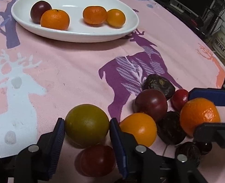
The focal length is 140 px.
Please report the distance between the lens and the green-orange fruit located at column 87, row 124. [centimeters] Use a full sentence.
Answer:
The camera sees the green-orange fruit located at column 87, row 124 at a depth of 10.5 cm.
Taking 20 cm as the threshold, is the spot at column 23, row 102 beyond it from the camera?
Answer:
nope
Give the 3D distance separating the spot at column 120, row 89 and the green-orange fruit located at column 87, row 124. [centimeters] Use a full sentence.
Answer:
The direct distance between the spot at column 120, row 89 and the green-orange fruit located at column 87, row 124 works out to 8.6 cm.
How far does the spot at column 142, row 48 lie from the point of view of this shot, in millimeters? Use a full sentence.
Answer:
From where the picture was taken, the spot at column 142, row 48 is about 251 mm away.
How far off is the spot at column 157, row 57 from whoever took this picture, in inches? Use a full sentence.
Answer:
The camera sees the spot at column 157, row 57 at a depth of 9.9 in.
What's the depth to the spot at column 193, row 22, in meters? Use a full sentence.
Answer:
The spot at column 193, row 22 is at a depth of 0.890 m.
